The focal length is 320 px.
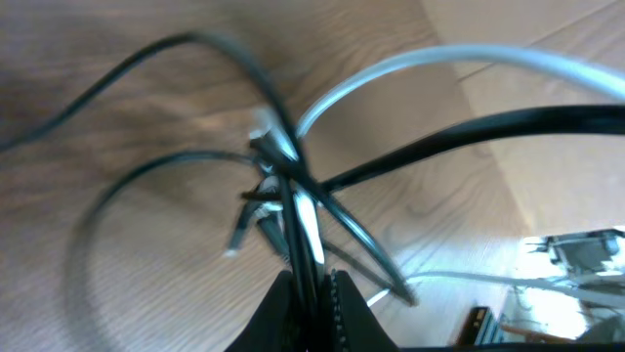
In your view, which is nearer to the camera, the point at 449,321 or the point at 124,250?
the point at 124,250

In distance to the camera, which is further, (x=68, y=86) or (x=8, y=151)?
(x=68, y=86)

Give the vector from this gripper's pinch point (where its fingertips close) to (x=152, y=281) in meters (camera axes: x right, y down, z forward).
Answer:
(-0.115, 0.041, 0.130)

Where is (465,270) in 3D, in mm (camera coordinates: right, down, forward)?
(242, 151, 508)

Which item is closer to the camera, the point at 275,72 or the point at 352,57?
the point at 275,72

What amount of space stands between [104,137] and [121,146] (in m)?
0.013

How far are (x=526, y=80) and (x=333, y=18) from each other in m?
0.443

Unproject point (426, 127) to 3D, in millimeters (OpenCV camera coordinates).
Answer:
(195, -85, 555)

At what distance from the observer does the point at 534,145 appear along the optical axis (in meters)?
0.675

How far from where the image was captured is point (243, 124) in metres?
0.312

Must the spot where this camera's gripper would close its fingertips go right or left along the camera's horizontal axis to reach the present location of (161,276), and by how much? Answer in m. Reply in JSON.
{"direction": "left", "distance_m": 0.111}

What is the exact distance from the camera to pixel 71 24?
23.7cm

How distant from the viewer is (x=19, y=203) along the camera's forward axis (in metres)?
0.191

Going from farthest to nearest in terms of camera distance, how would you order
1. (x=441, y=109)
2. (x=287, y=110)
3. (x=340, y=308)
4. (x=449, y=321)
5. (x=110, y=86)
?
(x=441, y=109)
(x=449, y=321)
(x=287, y=110)
(x=110, y=86)
(x=340, y=308)

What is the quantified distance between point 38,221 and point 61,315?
0.059 metres

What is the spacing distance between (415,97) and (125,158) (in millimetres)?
471

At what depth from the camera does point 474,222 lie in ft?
1.886

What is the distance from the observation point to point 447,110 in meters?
0.633

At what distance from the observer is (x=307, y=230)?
94 millimetres

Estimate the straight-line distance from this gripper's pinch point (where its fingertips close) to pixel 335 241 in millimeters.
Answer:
255

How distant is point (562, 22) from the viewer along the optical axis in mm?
576

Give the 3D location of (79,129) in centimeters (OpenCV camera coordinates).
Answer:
(-16.6, -3.3, 22.1)

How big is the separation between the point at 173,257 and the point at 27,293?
82 mm

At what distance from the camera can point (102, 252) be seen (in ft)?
0.692

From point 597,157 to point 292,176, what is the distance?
0.764 m

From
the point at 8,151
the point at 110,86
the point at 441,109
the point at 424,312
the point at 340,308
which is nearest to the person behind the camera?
the point at 340,308

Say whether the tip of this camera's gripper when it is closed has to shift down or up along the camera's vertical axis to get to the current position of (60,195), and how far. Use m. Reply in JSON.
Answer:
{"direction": "up", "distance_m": 0.022}
